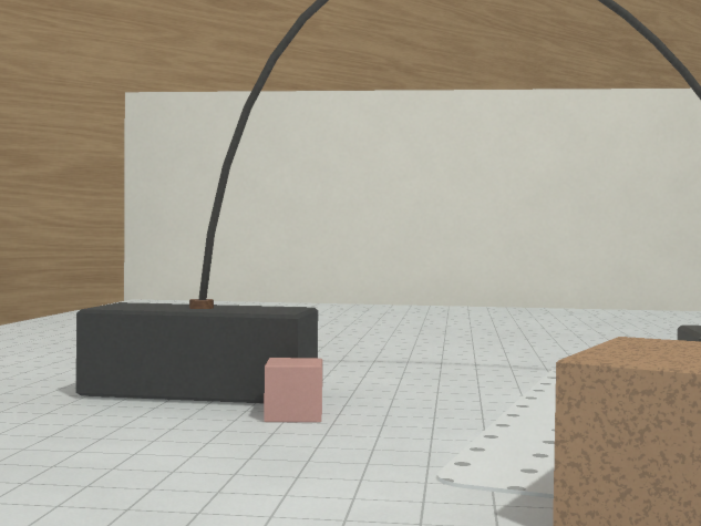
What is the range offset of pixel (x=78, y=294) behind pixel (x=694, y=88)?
2099 mm.
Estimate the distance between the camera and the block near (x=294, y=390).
453 mm.
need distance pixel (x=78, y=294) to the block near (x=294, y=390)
2282 mm.
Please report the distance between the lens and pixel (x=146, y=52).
2714 mm.
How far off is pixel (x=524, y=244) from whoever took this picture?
1194 mm.
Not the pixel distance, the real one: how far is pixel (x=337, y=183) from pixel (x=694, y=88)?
745 mm.
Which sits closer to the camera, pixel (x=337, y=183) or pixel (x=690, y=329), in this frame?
Pixel (x=690, y=329).
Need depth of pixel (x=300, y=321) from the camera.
496 mm.
